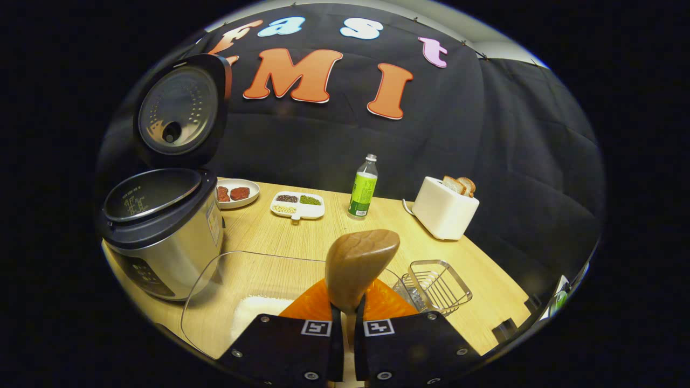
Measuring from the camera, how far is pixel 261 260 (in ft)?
0.884

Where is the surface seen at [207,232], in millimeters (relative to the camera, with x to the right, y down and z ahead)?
(-186, 53, 172)

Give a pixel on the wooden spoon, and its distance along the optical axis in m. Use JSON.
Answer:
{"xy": [358, 264], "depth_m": 0.075}

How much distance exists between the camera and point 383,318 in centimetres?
7.3

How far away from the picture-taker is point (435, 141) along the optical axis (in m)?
0.687

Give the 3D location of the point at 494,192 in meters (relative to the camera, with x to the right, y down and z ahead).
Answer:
(0.745, -0.031, 0.631)

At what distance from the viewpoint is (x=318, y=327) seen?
0.060 meters

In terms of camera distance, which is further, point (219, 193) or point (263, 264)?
point (219, 193)

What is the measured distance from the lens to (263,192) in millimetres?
583

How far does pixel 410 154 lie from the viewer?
2.310ft

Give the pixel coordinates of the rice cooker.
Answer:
[161, 226]

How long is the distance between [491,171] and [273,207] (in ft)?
3.245

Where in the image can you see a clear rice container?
(253, 302)

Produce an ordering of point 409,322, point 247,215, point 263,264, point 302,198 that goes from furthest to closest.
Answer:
point 302,198
point 247,215
point 263,264
point 409,322

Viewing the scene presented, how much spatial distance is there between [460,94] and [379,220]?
33.22 inches

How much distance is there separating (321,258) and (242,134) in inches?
25.04

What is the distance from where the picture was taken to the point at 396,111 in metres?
0.613

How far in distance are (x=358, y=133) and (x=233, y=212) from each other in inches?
21.61

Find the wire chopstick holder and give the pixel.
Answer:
[437,285]

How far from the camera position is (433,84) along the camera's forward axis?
1.842 feet

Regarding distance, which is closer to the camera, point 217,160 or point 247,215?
point 247,215
